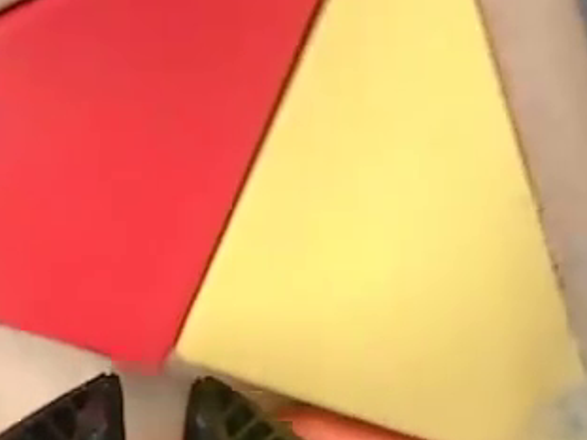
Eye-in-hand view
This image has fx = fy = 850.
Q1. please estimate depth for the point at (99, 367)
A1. Around 12.7 cm

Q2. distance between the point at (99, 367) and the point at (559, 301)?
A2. Around 6.8 cm

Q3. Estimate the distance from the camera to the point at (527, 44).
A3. Around 11.3 cm

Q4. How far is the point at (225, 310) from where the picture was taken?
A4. Around 11.9 cm

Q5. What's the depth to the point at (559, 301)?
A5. Around 12.6 cm

